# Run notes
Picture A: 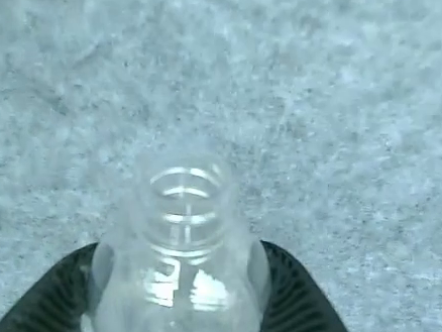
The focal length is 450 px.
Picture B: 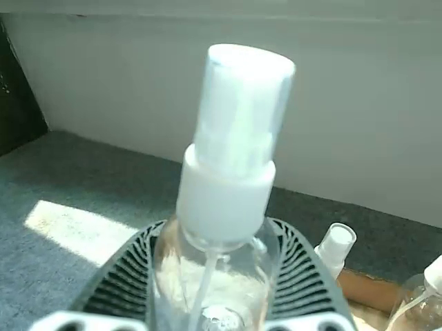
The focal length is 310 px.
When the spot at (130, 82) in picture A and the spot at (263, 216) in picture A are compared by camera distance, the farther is the spot at (263, 216) in picture A.
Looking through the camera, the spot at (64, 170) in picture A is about 164 mm away.
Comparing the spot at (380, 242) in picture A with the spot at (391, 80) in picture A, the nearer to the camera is the spot at (391, 80) in picture A.
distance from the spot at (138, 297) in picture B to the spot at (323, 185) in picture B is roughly 377 mm
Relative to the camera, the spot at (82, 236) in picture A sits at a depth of 178 mm.
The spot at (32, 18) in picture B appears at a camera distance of 498 mm.
